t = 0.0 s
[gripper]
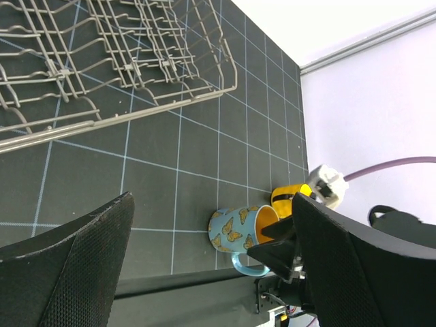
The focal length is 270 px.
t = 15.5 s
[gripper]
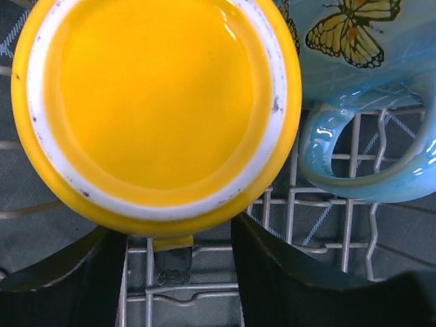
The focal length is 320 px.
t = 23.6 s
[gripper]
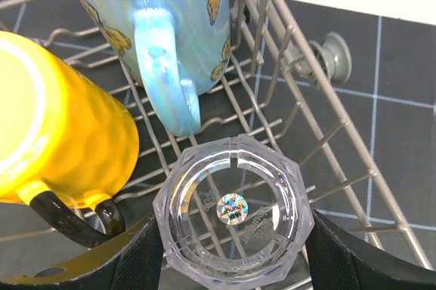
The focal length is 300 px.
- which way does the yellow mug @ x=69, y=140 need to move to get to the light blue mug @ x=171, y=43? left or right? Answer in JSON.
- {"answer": "right"}
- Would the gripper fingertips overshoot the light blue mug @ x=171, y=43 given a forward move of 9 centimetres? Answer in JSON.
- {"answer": true}
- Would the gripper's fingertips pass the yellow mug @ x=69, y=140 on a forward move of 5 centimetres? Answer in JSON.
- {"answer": true}
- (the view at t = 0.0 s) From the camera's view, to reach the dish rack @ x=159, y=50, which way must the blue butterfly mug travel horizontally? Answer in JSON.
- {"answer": "left"}
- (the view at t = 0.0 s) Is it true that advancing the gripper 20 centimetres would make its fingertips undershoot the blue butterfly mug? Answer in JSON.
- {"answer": false}
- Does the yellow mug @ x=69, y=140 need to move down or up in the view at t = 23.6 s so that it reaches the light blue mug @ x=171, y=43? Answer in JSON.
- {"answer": "up"}
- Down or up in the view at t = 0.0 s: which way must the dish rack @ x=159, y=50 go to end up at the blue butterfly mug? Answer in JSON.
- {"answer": "down"}
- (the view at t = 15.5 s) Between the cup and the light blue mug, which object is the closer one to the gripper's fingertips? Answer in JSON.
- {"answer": "cup"}
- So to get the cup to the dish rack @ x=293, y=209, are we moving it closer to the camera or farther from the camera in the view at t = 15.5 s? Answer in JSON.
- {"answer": "farther"}
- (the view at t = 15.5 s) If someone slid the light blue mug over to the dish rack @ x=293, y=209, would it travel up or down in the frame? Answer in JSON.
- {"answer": "down"}
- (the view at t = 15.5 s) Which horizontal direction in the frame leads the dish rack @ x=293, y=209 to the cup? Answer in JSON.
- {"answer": "left"}
